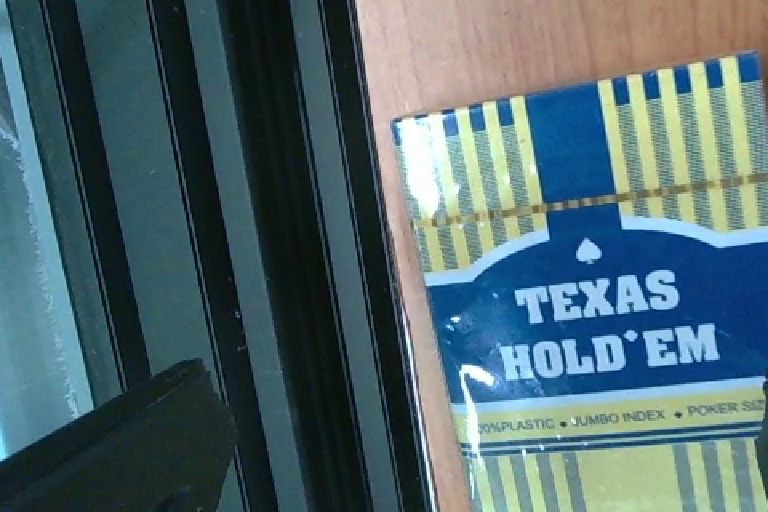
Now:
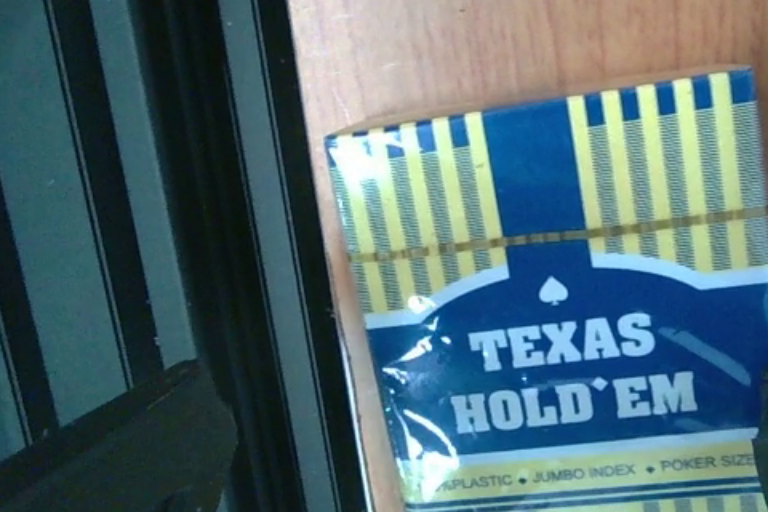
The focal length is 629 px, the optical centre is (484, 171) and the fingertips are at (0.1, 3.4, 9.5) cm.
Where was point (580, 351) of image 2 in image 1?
[612, 305]
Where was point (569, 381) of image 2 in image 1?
[603, 333]
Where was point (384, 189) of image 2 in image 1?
[442, 163]
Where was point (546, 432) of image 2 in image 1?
[584, 380]
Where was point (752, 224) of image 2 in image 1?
[762, 188]
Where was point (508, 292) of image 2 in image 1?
[548, 252]
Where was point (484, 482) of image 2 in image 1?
[529, 425]
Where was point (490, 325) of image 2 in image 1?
[533, 282]
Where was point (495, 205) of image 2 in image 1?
[536, 175]
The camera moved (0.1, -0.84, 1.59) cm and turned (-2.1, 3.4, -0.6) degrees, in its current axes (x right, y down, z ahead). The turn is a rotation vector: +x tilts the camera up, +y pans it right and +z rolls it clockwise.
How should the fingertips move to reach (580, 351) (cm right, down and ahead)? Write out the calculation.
In image 1: (612, 305)
Lens distortion: small
Without the rotation = (612, 305) rotated by (2.1, -3.4, 0.6) degrees = (572, 281)
Disparity in y = 281 − 351 = -70 px
Pixels from centre = 281 − 171 = 110 px
Depth = (focal length × move down − pixels from centre × move ahead) ÷ disparity = (629 × (-0.84) − 110 × 1.59) ÷ (-70) = (-528.36 − 174.9) ÷ (-70) = -703.26 ÷ (-70) = 10.0 cm
Right of the camera = (x − centre x) × depth ÷ focal length = (580 − 484) × 10.0 ÷ 629 = 1.5 cm
Down from the camera = (y − centre y) × depth ÷ focal length = (351 − 171) × 10.0 ÷ 629 = 2.9 cm
Offset = (right, down, depth) − fingertips = (1.5, 2.9, 10.0) − (0.1, 3.4, 9.5) = (1.4, -0.5, 0.5) cm
Between the fingers? maybe
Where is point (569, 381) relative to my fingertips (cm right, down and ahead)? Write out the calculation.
In image 1: (603, 333)
Lens distortion: small
Without the rotation = (603, 333) rotated by (2.1, -3.4, 0.6) degrees = (562, 308)
Disparity in y = 308 − 381 = -73 px
Pixels from centre = 308 − 171 = 137 px
Depth = (focal length × move down − pixels from centre × move ahead) ÷ disparity = (629 × (-0.84) − 137 × 1.59) ÷ (-73) = (-528.36 − 217.83) ÷ (-73) = -746.19 ÷ (-73) = 10.2 cm
Right of the camera = (x − centre x) × depth ÷ focal length = (569 − 484) × 10.2 ÷ 629 = 1.4 cm
Down from the camera = (y − centre y) × depth ÷ focal length = (381 − 171) × 10.2 ÷ 629 = 3.4 cm
Offset = (right, down, depth) − fingertips = (1.4, 3.4, 10.2) − (0.1, 3.4, 9.5) = (1.3, 0.0, 0.7) cm
Between the fingers? maybe
